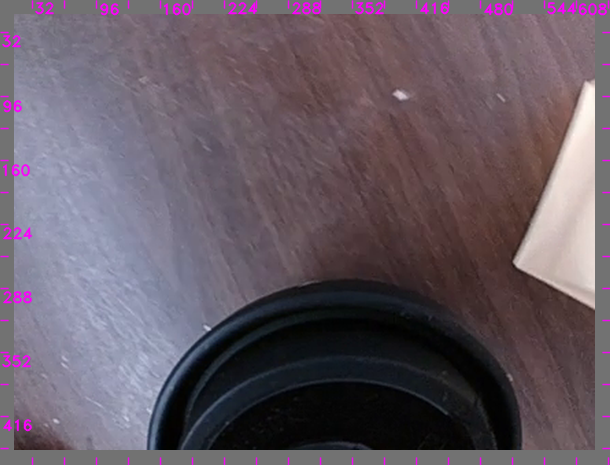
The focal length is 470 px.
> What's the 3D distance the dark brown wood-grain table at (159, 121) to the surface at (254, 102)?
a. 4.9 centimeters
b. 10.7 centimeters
a. 4.9 centimeters
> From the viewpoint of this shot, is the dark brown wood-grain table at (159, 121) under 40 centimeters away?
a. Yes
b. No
a. Yes
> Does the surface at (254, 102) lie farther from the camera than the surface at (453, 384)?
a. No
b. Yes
b. Yes
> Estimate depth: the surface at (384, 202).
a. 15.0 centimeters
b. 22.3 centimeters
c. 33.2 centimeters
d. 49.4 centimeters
b. 22.3 centimeters
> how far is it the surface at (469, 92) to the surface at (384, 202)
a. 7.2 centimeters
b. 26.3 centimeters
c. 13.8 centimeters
a. 7.2 centimeters
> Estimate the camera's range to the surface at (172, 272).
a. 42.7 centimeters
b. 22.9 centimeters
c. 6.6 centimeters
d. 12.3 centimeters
b. 22.9 centimeters
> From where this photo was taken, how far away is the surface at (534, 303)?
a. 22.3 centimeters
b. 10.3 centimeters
a. 22.3 centimeters
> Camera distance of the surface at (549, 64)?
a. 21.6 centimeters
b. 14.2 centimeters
a. 21.6 centimeters
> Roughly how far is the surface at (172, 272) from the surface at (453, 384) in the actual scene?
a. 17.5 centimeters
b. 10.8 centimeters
a. 17.5 centimeters
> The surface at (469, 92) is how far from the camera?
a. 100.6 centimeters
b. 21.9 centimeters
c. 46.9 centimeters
b. 21.9 centimeters
